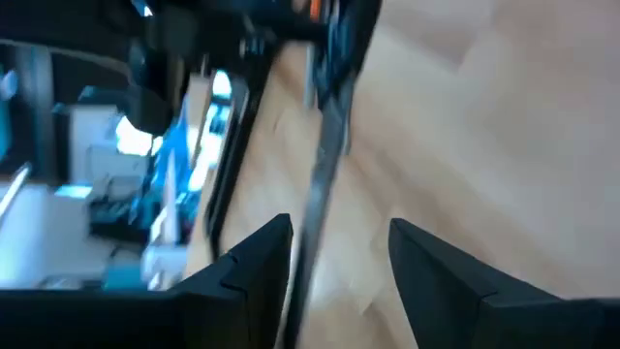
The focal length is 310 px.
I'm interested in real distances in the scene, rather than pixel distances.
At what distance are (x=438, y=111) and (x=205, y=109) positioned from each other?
179.9cm

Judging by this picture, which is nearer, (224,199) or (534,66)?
(534,66)

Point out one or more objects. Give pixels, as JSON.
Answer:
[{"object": "silver blade", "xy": [320, 194]}]

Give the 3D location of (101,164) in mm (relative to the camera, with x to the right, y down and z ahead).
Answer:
(-2952, -184, 4338)

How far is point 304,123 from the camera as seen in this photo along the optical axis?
0.362 meters

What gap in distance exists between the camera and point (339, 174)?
288 mm

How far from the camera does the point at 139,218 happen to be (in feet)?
12.987

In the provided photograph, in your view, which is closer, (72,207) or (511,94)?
(511,94)

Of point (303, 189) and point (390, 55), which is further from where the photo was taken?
point (303, 189)

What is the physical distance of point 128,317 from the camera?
0.112 ft

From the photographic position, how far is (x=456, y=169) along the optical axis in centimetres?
17.9

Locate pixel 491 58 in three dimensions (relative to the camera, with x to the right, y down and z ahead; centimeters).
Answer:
(9.6, -6.4, 16.6)

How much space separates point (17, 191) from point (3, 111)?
0.971m

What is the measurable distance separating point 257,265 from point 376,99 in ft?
0.684

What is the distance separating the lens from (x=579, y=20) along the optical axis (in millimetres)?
133

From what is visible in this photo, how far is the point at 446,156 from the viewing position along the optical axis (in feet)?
0.612

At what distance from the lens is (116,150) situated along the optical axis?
4394 mm

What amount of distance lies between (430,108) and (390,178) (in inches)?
2.19
